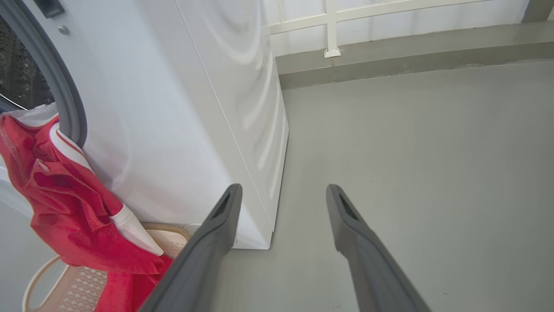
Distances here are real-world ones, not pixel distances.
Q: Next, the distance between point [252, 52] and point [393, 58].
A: Around 690 mm
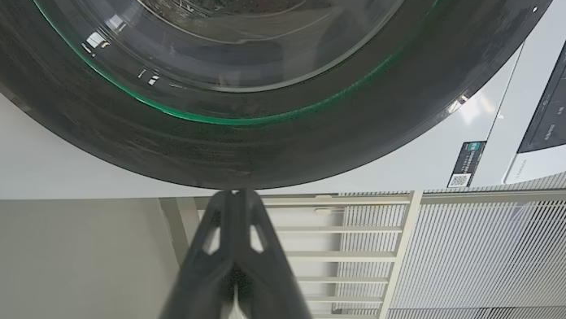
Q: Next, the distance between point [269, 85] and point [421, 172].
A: Around 201 mm
